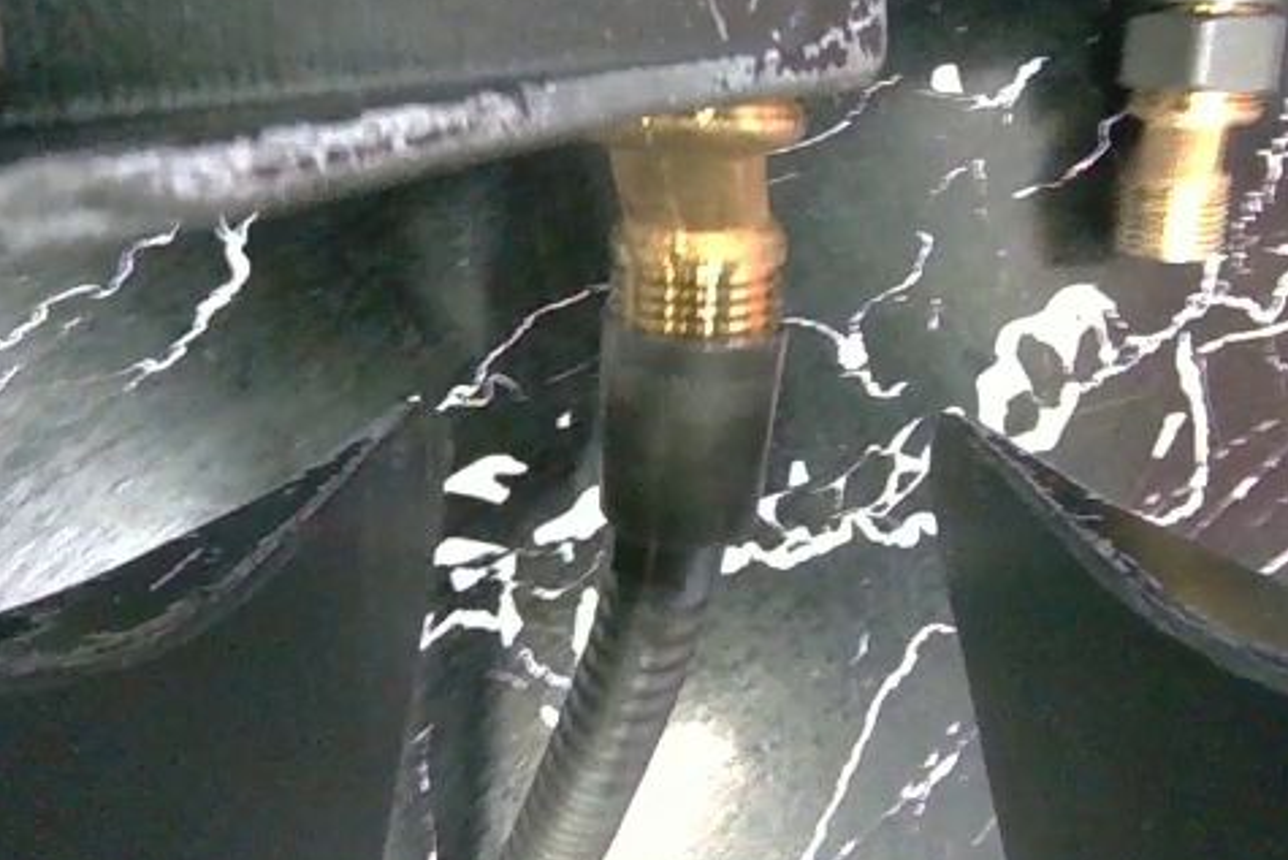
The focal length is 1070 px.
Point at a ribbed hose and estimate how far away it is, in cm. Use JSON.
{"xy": [652, 611], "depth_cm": 12.7}
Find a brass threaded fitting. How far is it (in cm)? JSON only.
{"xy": [1170, 221], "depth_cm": 21.2}
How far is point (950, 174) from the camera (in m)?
0.212
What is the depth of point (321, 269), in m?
0.175
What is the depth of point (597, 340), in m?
0.190
